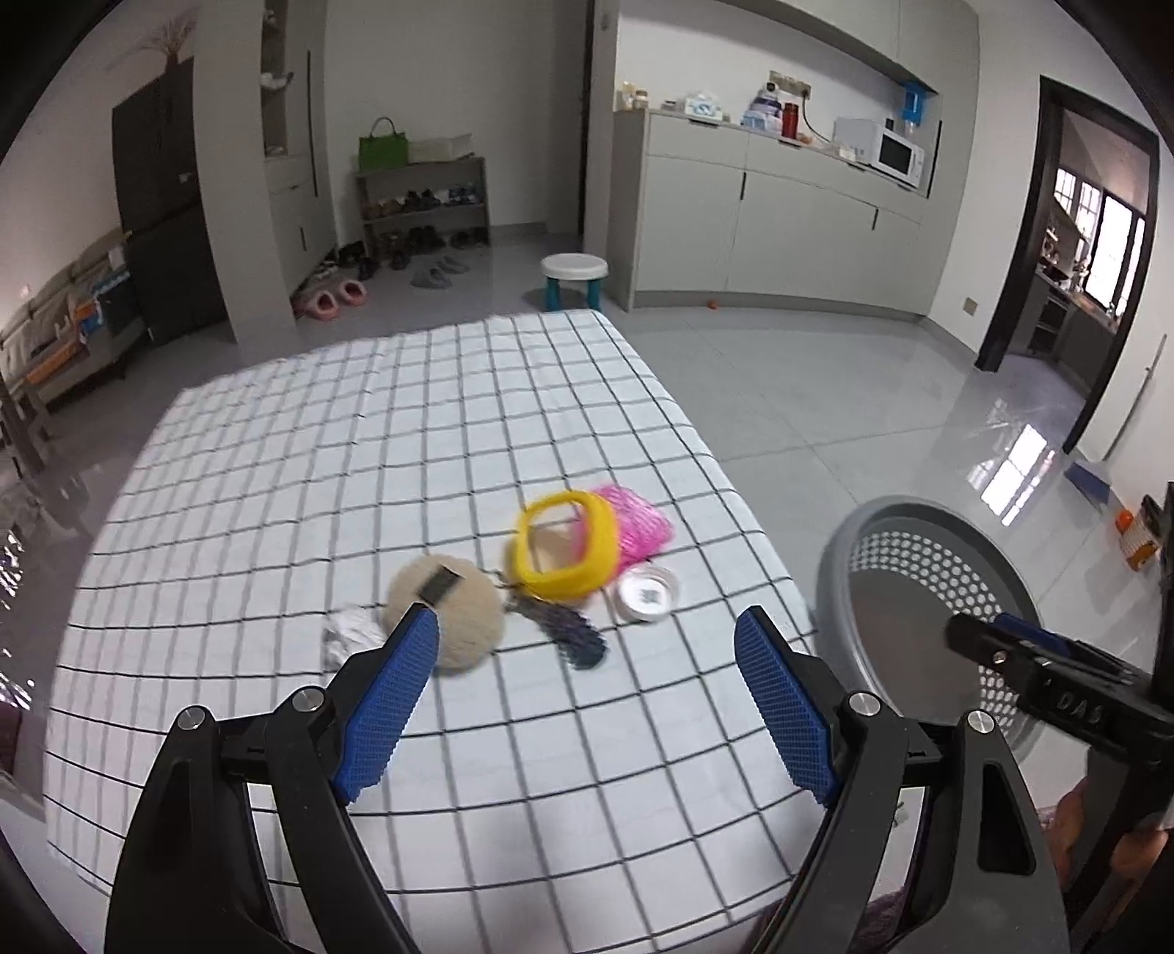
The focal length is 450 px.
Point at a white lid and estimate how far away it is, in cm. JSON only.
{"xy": [646, 591], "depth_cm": 29.5}
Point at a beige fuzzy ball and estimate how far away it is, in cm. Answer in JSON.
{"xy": [447, 609], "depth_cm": 23.7}
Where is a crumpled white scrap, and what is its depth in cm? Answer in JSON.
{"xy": [348, 635], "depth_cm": 23.2}
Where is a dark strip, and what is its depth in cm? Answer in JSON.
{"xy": [565, 627], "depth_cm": 26.3}
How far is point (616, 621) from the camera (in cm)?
28.0
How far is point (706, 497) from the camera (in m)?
0.358
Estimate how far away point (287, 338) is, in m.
1.599
